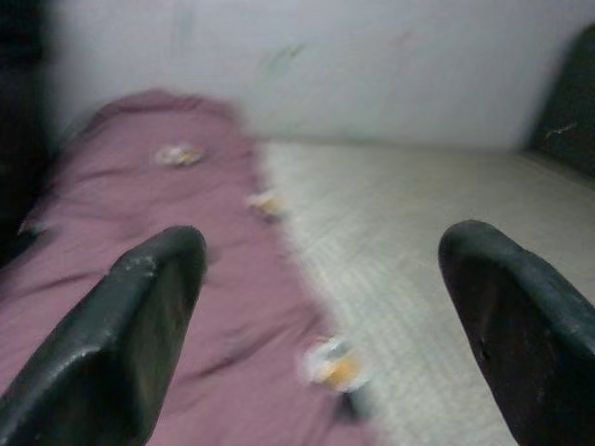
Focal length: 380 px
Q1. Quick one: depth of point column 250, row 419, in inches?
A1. 17.2 in

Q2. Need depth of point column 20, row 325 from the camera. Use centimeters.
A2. 51.5 cm

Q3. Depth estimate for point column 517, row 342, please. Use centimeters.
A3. 6.9 cm

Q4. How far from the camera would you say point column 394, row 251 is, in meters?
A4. 0.830 m

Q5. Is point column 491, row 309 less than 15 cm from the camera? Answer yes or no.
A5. yes

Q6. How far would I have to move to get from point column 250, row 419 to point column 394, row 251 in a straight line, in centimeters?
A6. 50.2 cm

